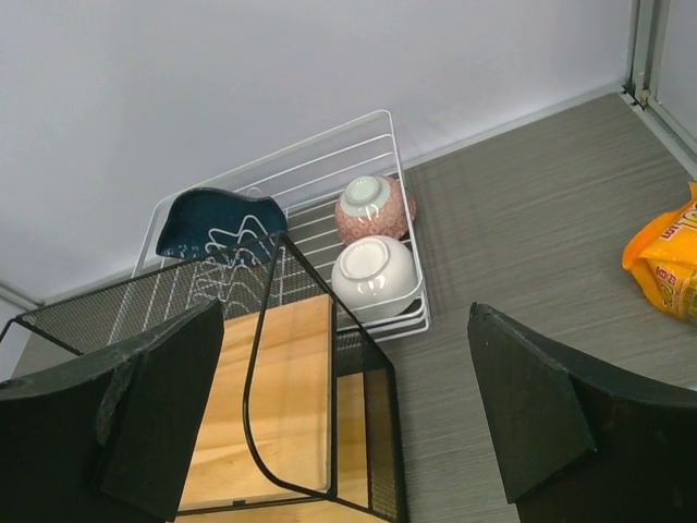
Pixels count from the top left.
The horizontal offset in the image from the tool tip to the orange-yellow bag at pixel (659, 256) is 26.9 cm to the right.
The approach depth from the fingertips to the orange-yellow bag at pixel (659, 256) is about 15.6 cm.
